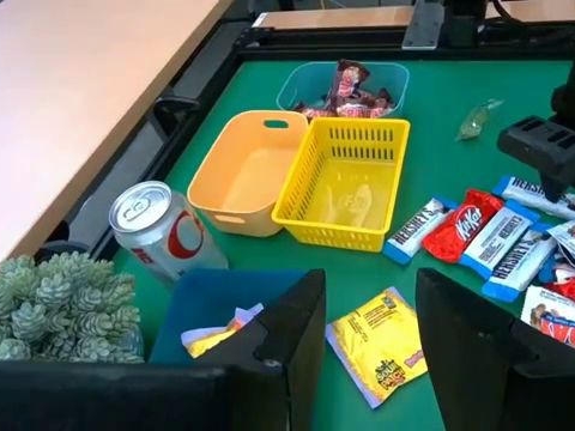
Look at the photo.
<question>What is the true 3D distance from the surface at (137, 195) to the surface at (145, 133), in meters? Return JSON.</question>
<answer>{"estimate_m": 0.316}</answer>
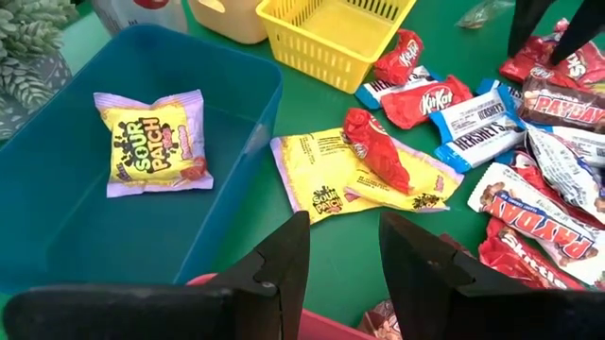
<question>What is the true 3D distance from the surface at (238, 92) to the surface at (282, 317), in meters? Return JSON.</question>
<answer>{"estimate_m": 0.213}</answer>
